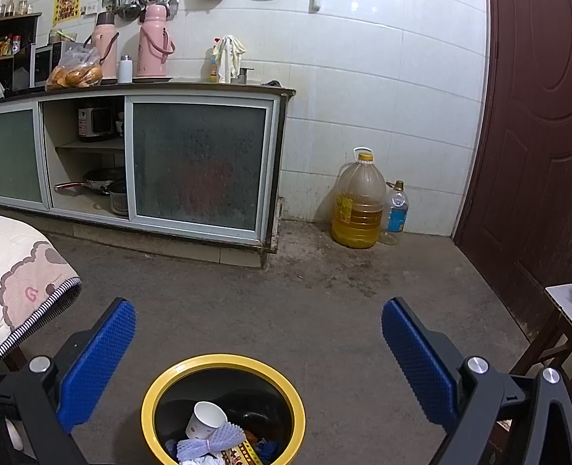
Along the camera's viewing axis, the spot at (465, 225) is 169 cm out.
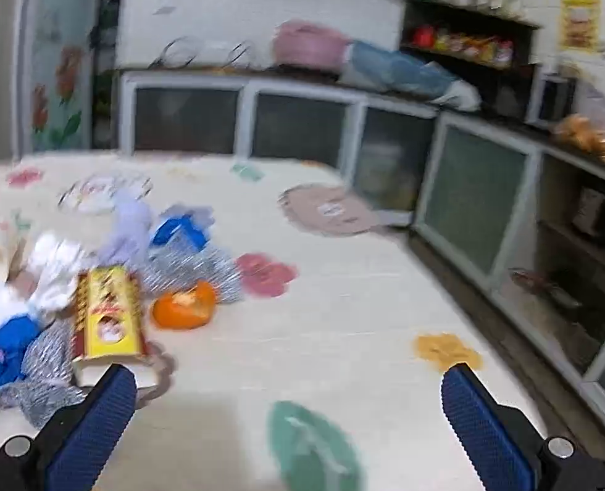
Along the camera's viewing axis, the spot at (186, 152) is 147 cm out.
